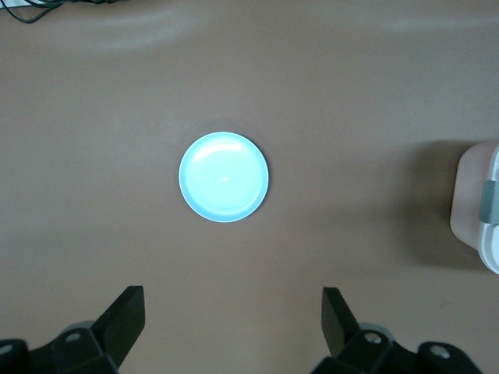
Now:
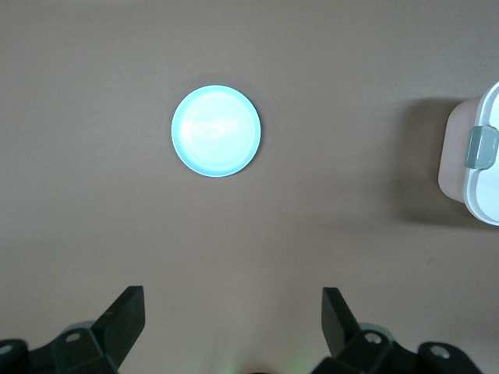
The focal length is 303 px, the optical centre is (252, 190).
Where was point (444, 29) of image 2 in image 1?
[451, 73]
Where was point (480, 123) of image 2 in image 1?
[493, 177]
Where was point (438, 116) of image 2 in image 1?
[448, 158]
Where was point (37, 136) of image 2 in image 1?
[46, 182]
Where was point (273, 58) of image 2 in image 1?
[279, 103]
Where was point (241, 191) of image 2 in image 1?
[249, 234]
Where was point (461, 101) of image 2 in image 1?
[472, 144]
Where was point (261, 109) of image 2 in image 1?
[268, 154]
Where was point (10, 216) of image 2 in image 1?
[21, 260]
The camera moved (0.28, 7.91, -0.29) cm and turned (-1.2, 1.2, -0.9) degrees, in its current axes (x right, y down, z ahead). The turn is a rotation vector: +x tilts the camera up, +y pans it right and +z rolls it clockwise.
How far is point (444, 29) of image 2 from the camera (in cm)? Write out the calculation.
In image 1: (451, 73)
Lens distortion: small
With the camera's turn undone = (451, 73) rotated by (1.2, -1.2, 0.9) degrees = (445, 70)
Parallax in y = 70 - 29 = 41 px
Pixels from centre = 70 - 190 = -120 px
Depth = (focal length · move down - pixels from centre · move ahead) / parallax = (303 · 7.91 - (-120) · (-0.29)) / 41 = (2396.73 - 34.8) / 41 = 2361.93 / 41 = 57.6 cm
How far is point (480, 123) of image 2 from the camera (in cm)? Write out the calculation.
In image 1: (493, 177)
Lens distortion: small
With the camera's turn undone = (493, 177) rotated by (1.2, -1.2, 0.9) degrees = (483, 175)
Parallax in y = 175 - 123 = 52 px
Pixels from centre = 175 - 190 = -15 px
Depth = (focal length · move down - pixels from centre · move ahead) / parallax = (303 · 7.91 - (-15) · (-0.29)) / 52 = (2396.73 - 4.35) / 52 = 2392.38 / 52 = 46.0 cm
